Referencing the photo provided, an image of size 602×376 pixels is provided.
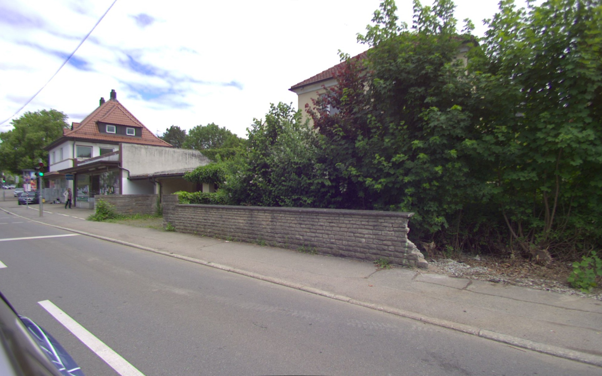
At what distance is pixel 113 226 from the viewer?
13320mm

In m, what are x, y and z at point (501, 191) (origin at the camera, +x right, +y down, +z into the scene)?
(4.30, 0.10, 6.56)

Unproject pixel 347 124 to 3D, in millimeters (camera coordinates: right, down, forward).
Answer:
(1328, -1576, 8160)

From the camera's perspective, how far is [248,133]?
1037cm

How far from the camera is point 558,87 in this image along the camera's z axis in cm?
585

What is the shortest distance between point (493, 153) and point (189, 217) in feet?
28.4

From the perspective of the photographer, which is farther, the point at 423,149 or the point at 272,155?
the point at 272,155

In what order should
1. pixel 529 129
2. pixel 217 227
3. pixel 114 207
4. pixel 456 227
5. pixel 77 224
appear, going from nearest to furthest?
pixel 529 129
pixel 456 227
pixel 217 227
pixel 77 224
pixel 114 207

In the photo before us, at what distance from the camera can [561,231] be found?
6.27m

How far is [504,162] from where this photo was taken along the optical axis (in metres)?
6.33

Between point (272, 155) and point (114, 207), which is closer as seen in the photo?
point (272, 155)

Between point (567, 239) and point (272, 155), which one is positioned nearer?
point (567, 239)

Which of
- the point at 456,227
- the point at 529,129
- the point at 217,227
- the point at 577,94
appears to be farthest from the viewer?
the point at 217,227

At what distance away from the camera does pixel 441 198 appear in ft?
23.2

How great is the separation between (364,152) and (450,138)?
6.76 feet

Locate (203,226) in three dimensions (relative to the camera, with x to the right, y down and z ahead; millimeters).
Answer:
(-2925, 1221, 9850)

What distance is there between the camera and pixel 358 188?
796cm

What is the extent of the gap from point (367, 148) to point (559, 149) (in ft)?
12.7

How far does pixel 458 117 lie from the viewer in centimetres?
622

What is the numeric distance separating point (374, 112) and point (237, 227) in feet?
15.5

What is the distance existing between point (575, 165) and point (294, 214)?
221 inches

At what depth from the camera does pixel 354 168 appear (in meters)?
7.21

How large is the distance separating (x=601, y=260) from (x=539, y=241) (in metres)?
1.01
